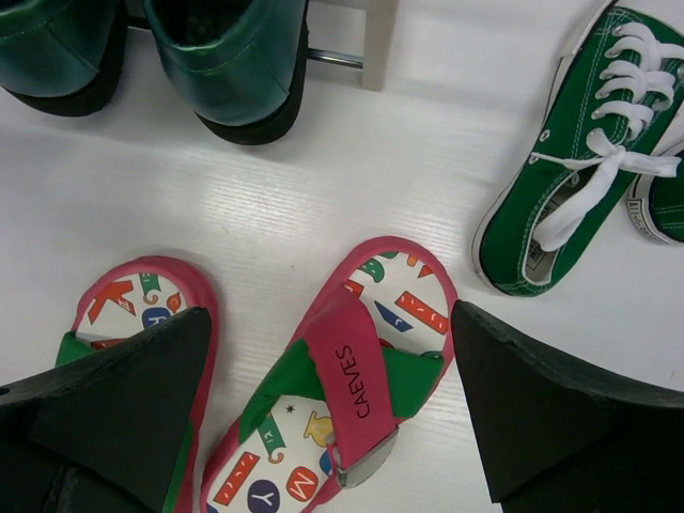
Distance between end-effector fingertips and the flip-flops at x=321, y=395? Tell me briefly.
12.1 cm.
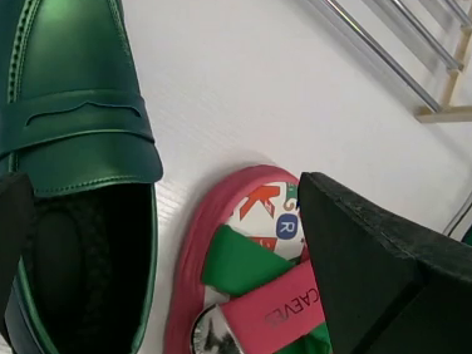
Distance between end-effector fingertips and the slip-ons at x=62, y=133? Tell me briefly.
13.4 cm.
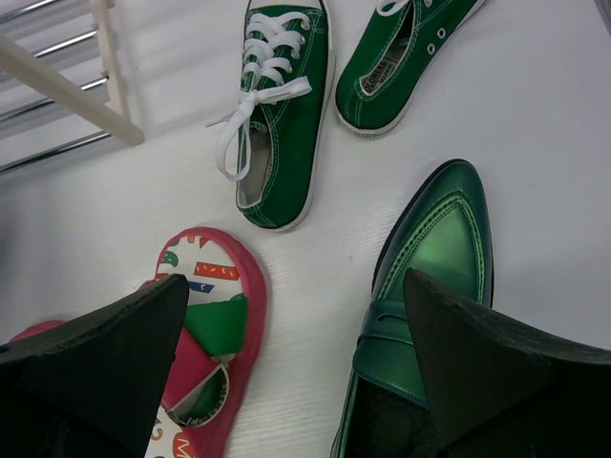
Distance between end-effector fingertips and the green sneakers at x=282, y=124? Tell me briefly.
20.5 cm.
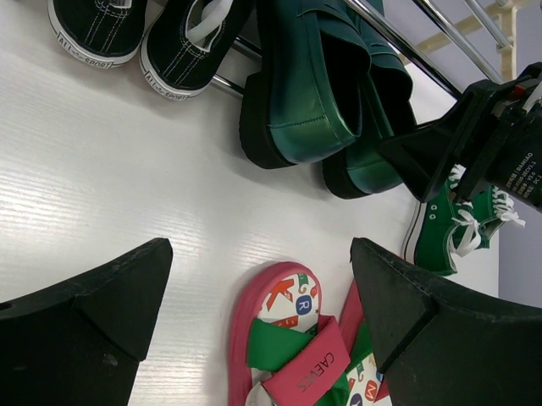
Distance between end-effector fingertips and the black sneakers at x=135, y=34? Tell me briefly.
20.9 cm.
